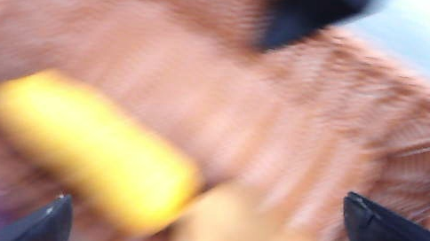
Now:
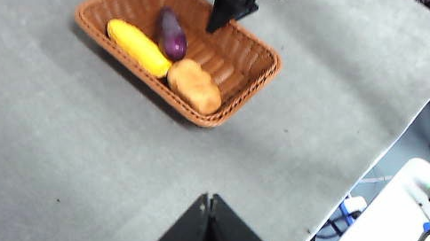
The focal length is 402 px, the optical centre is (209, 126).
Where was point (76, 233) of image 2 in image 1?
out of view
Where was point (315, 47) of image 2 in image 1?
hidden
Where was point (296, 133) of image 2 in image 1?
hidden
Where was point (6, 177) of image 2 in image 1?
out of view
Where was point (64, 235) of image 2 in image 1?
out of view
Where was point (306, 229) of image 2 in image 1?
out of view
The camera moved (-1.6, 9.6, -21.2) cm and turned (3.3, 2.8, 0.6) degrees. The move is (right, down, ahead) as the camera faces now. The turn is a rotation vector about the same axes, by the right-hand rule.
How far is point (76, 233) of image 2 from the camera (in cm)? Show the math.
Same point in image 1: out of view, so can't triangulate
Depth by eye ≈ 49.0 cm
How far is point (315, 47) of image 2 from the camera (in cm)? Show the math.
Same point in image 1: hidden, so can't triangulate
Depth by eye ≈ 74.5 cm
